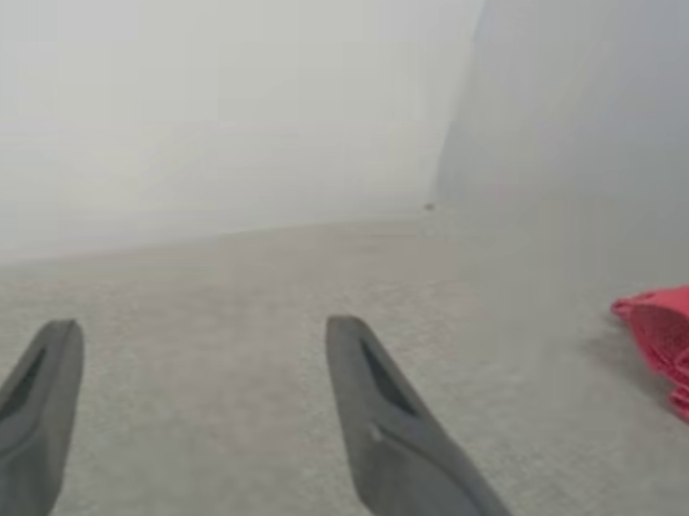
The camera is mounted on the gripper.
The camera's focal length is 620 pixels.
farther of the spot at pixel 357,33 and the spot at pixel 424,506 ... the spot at pixel 357,33
greater camera distance (the spot at pixel 662,495, the spot at pixel 338,201) ... the spot at pixel 338,201
estimated depth of the spot at pixel 433,326 ... 305 mm
